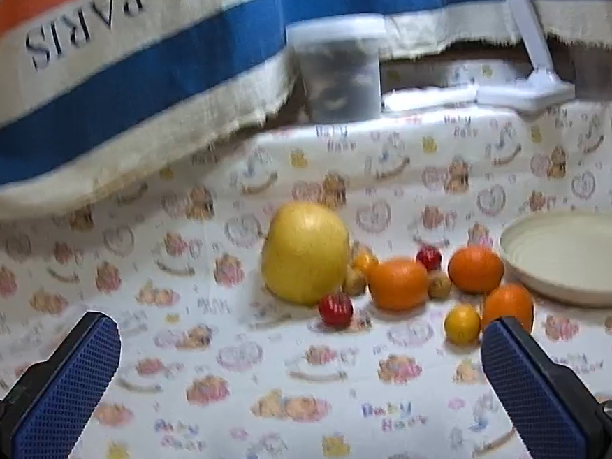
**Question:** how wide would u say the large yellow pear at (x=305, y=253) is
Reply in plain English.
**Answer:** It measures about 0.072 metres.

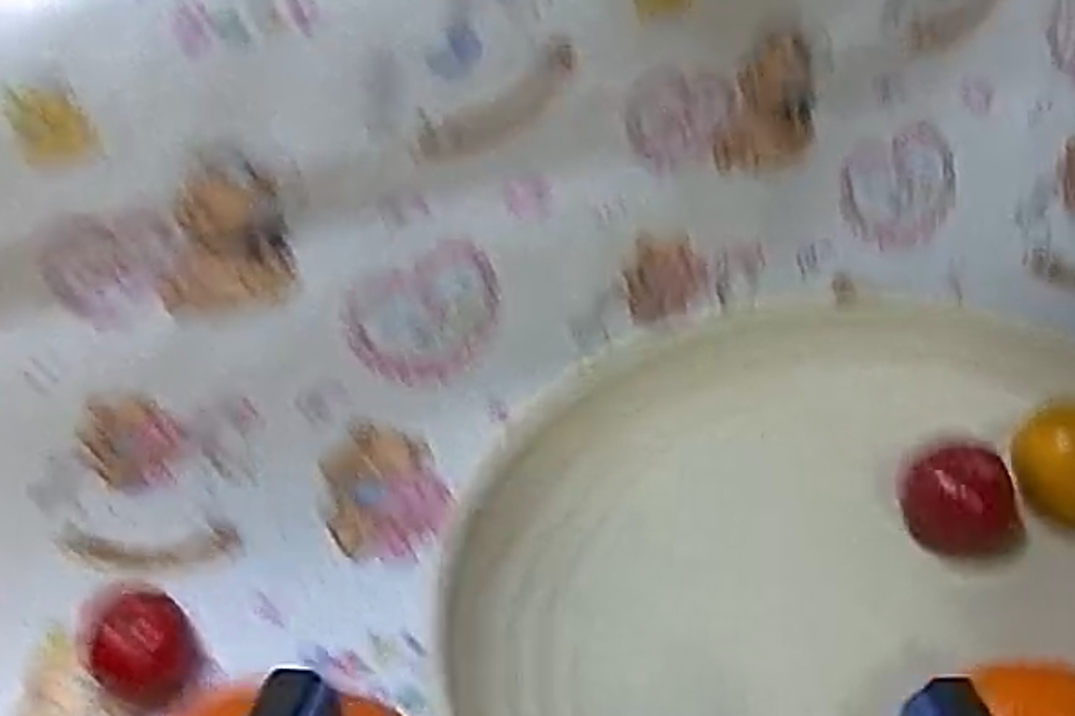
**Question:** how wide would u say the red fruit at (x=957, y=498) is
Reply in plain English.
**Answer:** It measures about 0.027 metres.

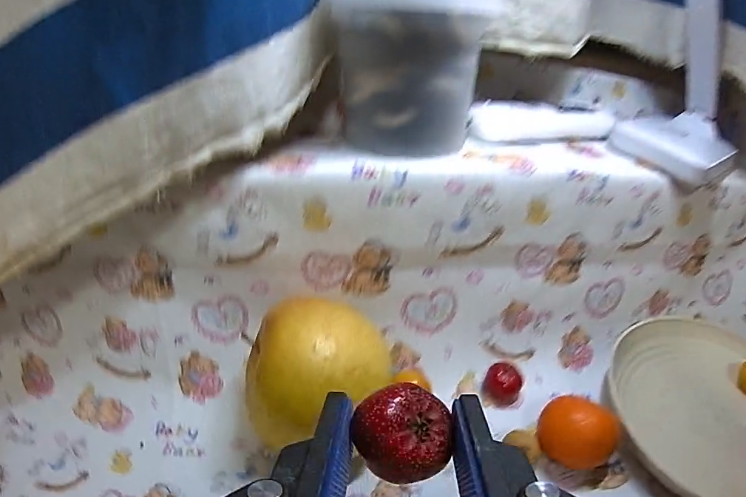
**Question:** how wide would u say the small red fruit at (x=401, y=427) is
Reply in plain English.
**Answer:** It measures about 0.026 metres.

